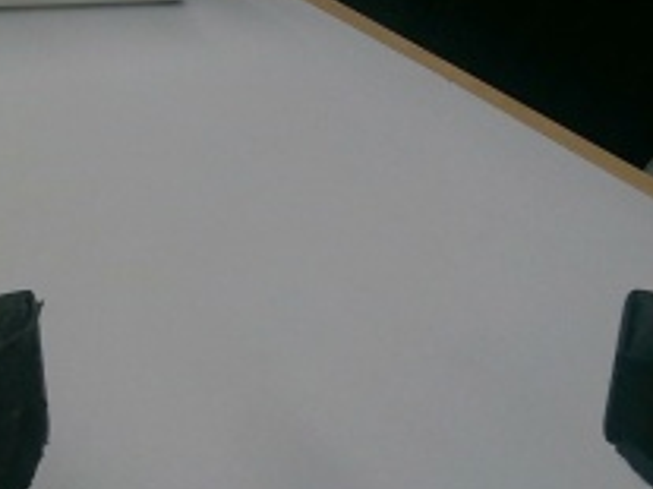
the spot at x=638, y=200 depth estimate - 43.1cm
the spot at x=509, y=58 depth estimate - 190.5cm
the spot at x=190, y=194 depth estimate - 28.4cm
